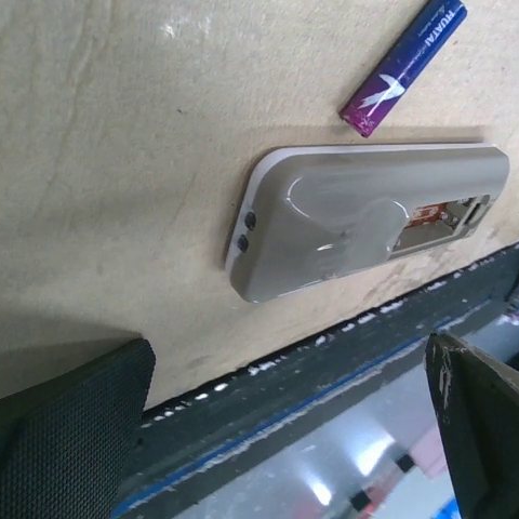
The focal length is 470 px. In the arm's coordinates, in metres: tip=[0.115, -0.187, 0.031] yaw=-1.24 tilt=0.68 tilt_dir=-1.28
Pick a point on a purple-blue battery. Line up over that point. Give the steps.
Purple-blue battery: at (394, 81)
Going straight down, the gripper lands at: (248, 287)
Gap right in the picture: about 0.048 m
Gap up in the picture: about 0.065 m
Picture right, in the arm's axes = (cos(yaw), sin(yaw)) = (cos(-1.24), sin(-1.24)) = (0.325, -0.946)
Picture up, in the arm's axes = (-sin(yaw), cos(yaw)) = (0.946, 0.325)
Move = gap right * picture right + gap up * picture up = 0.048 * (0.325, -0.946) + 0.065 * (0.946, 0.325) = (0.077, -0.024) m
New position = tip + move = (0.115, -0.187) + (0.077, -0.024) = (0.192, -0.211) m
Distance to move = sqrt(0.077^2 + (-0.024)^2) = 0.081 m
Lined up before moving (within 0.02 m)? 0.081 >= 0.02, so no
